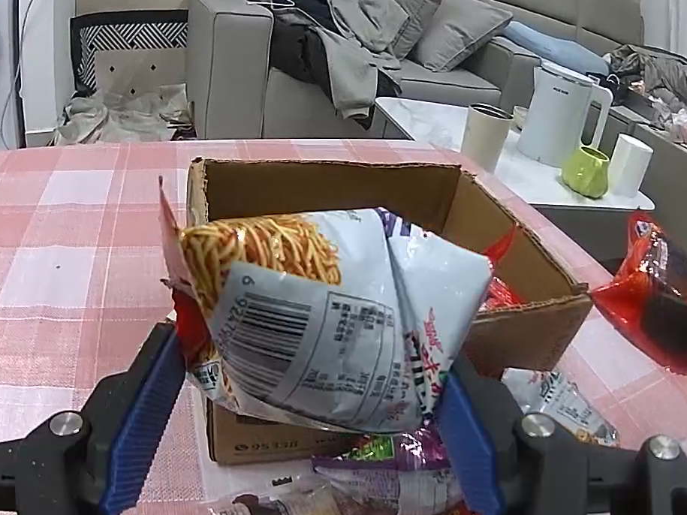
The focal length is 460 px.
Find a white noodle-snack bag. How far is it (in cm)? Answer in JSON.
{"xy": [338, 319], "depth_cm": 8.3}
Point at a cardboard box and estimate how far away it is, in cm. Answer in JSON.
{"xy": [442, 200], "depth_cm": 33.5}
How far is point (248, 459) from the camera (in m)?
0.222
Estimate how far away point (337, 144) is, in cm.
64.3
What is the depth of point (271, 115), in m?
1.535
